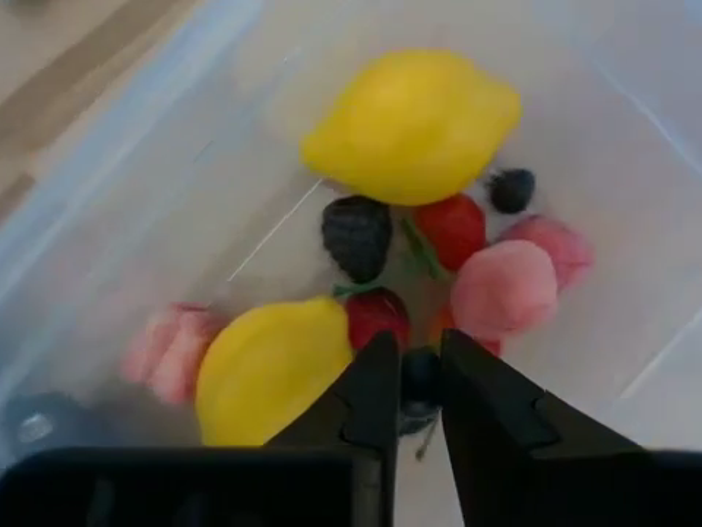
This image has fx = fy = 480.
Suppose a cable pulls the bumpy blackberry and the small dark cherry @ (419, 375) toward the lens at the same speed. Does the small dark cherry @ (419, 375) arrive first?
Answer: yes
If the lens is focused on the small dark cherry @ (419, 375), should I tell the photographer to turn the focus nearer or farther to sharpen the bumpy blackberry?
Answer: farther
